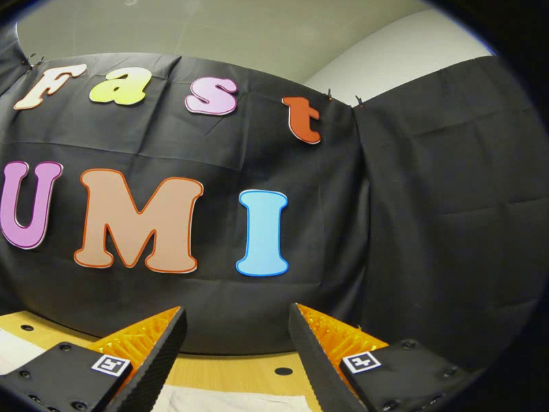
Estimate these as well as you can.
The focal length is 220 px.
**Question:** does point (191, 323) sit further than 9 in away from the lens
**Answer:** Yes.

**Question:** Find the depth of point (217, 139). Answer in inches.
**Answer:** Maybe 26.7 in.

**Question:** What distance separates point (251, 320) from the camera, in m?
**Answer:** 0.576 m.

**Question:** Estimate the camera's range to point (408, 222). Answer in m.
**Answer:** Around 0.755 m.

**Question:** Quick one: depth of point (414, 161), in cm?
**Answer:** Maybe 76.6 cm.

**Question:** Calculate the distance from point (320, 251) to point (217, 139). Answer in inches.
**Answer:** Around 21.9 in, point to point.

